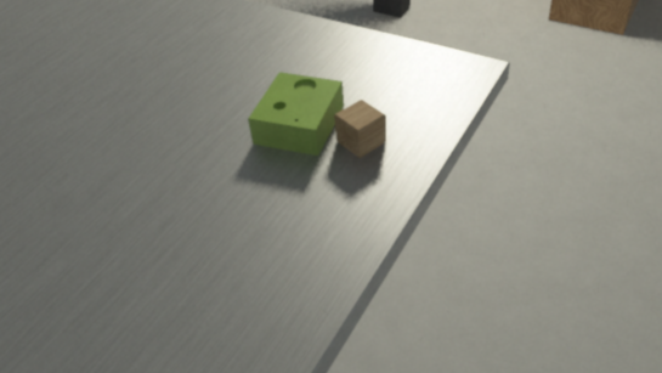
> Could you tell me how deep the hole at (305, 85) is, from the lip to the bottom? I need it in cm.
0.5
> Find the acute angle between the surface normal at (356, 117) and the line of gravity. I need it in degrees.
0
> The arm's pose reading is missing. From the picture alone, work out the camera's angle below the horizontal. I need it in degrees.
45
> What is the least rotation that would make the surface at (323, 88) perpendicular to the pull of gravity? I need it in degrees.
1
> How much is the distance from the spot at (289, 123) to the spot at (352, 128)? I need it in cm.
7.4
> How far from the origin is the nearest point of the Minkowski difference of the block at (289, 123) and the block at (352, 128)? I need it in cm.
1.2
